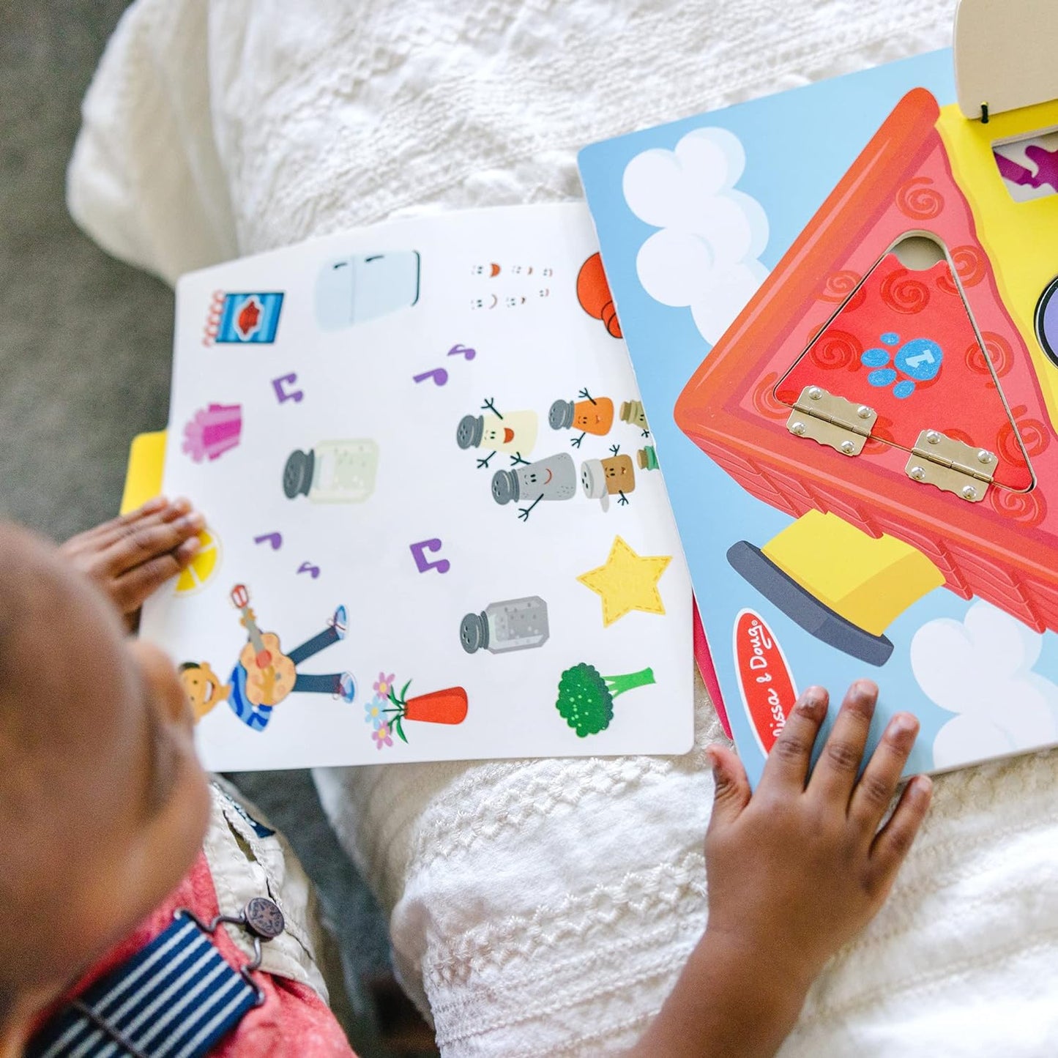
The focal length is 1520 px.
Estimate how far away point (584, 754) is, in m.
0.594
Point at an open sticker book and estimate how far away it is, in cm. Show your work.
Pixel: (420, 506)
Edges: (344, 235), (496, 755)
Span in the image = √((496 - 344)² + (755 - 235)²) = 542 px
Physical span ≈ 23.0 cm
Depth = focal length · physical span / span in the image = 1520 · 23.0 / 542 = 64.5 cm
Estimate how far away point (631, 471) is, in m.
0.624
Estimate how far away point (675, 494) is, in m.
0.607
